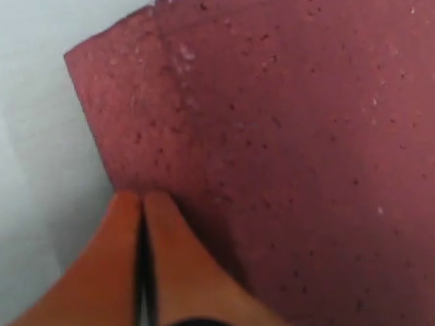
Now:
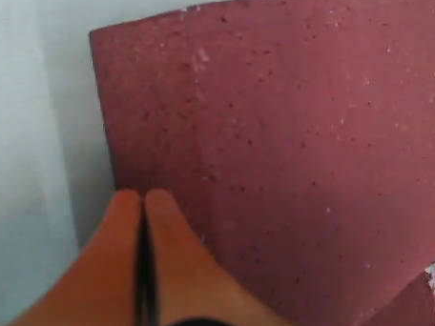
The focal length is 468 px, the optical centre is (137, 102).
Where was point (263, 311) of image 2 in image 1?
on the gripper
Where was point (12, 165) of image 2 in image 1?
out of view
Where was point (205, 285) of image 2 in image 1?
on the gripper
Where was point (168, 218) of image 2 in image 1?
on the gripper
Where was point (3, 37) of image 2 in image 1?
out of view
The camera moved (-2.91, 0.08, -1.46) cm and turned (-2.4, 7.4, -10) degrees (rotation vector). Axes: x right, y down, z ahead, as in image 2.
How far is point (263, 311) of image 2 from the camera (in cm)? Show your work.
In image 1: it moves with the camera, so can't triangulate
Estimated depth: about 6.7 cm
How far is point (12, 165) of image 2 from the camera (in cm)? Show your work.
In image 1: out of view, so can't triangulate
Estimated depth: about 14.7 cm
